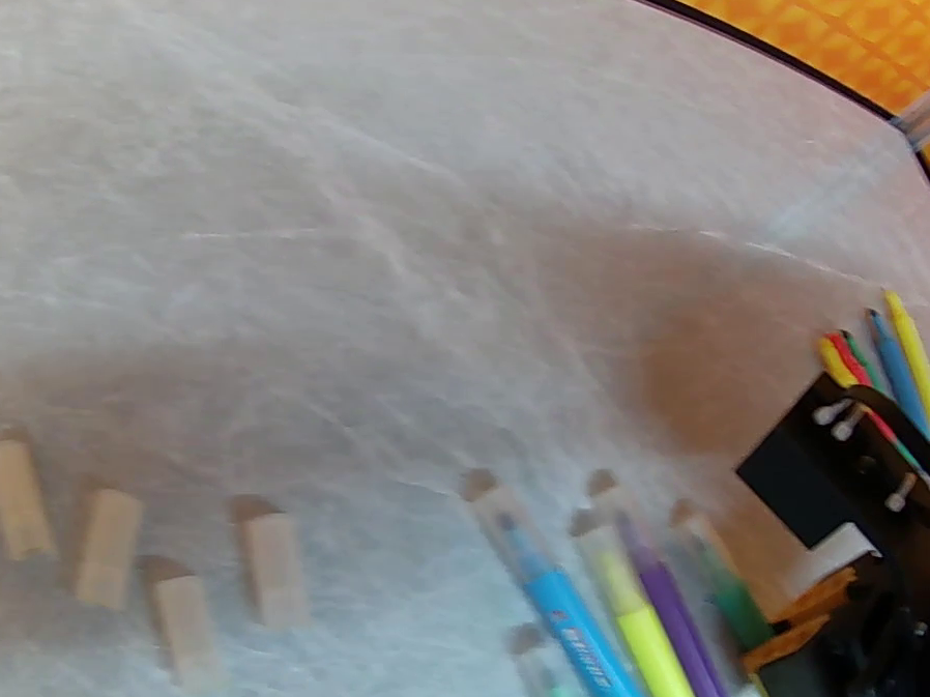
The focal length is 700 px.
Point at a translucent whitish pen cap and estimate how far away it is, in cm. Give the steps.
Location: (497, 509)
Edge pixels: (483, 489), (539, 576)
Span in pixels = √((539 − 483)² + (576 − 489)²) = 103 px
Real span ≈ 3.8 cm
Distance = focal length × real span / span in pixels = 700 × 3.8 / 103 = 25.8 cm
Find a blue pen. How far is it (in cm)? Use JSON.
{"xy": [889, 350], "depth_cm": 39.7}
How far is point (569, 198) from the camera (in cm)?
32.7
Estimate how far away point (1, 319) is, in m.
0.207
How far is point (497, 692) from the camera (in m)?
0.236
